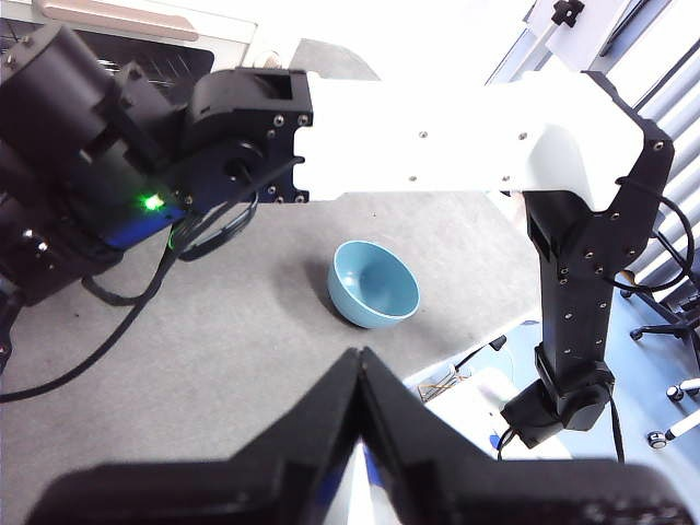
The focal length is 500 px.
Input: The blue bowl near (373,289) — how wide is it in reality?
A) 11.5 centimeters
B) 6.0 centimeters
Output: A
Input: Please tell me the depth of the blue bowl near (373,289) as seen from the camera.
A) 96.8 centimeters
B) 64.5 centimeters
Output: B
